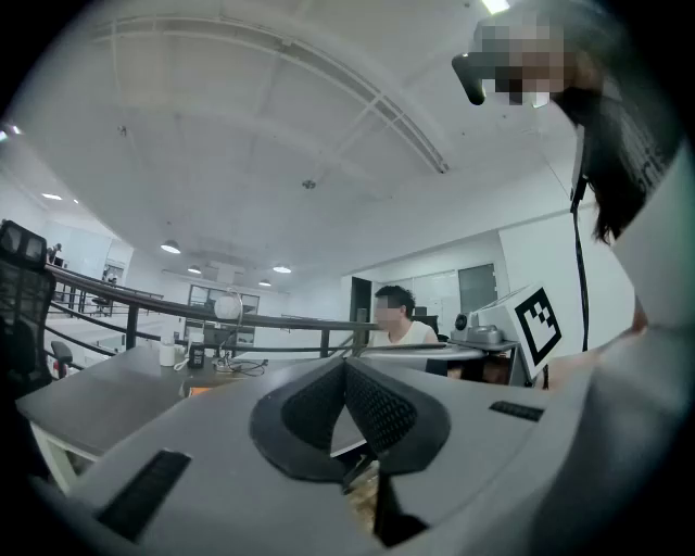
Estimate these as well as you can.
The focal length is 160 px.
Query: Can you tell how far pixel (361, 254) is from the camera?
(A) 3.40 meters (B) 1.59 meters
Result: A
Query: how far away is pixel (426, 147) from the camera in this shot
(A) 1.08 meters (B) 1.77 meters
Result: B
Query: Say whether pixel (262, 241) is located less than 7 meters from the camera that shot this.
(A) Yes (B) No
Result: A
